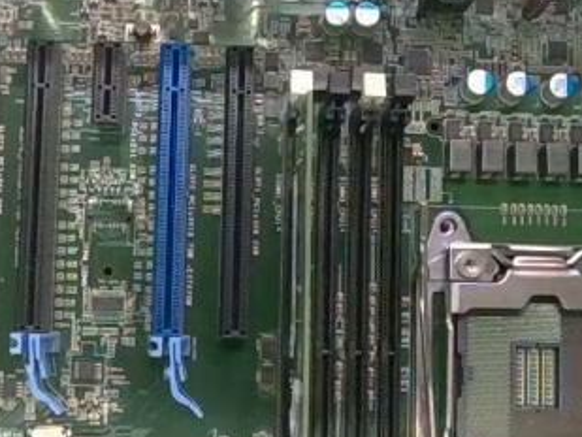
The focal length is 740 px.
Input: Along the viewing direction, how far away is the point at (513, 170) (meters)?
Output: 0.243 meters.
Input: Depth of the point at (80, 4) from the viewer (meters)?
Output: 0.243 meters.
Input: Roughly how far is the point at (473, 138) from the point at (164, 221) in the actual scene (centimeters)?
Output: 10.3 centimeters.
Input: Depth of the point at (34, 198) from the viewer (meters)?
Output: 0.228 meters.
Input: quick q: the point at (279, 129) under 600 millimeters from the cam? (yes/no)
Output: Yes.
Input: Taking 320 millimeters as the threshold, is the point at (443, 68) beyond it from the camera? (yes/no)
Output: No.
